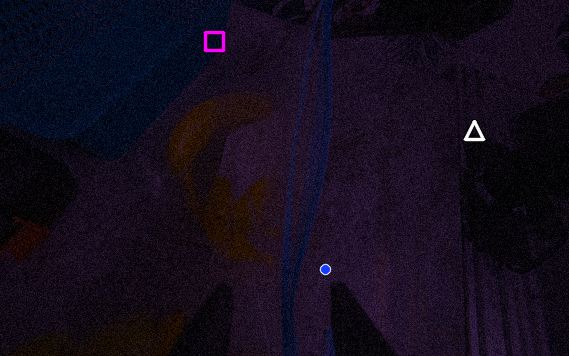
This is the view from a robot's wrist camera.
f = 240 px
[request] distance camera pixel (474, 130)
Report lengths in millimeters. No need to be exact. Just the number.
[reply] 438
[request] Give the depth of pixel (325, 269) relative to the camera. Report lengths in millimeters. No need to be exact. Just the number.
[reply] 291
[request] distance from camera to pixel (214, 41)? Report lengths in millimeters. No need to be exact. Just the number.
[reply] 397
